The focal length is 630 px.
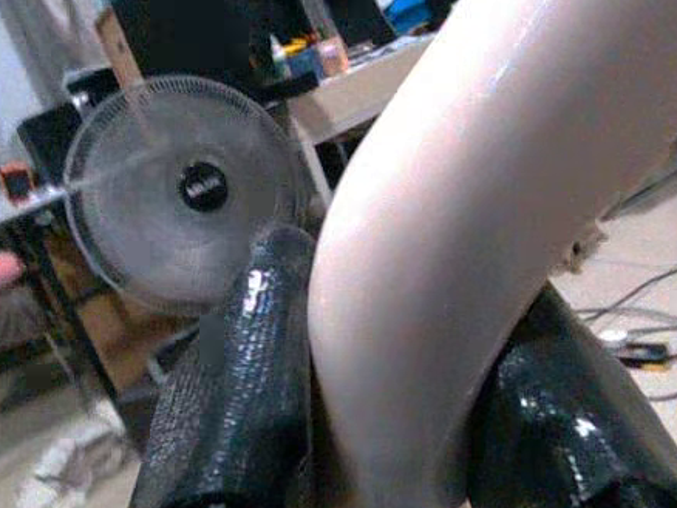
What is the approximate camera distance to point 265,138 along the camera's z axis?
1.133m

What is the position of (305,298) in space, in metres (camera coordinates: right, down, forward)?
(-0.004, 0.005, 0.071)

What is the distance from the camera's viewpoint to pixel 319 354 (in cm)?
6.5

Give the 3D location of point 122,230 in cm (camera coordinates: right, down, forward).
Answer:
(-35.0, -3.8, 101.0)

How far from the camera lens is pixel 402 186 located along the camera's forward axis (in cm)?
5.9

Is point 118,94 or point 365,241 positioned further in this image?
point 118,94

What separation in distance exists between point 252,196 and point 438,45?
1.061 metres

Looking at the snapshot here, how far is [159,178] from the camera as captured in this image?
3.406ft

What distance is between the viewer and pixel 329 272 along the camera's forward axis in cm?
6.4

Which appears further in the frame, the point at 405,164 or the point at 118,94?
the point at 118,94

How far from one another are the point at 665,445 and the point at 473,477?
19 millimetres

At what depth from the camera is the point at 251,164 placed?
1109 mm

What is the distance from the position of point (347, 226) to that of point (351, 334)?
1.1 centimetres

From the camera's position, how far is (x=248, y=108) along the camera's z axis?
112.4 cm

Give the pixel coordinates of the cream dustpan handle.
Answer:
(524, 141)

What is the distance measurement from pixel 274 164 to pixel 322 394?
3.573 ft

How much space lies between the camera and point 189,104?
3.524ft
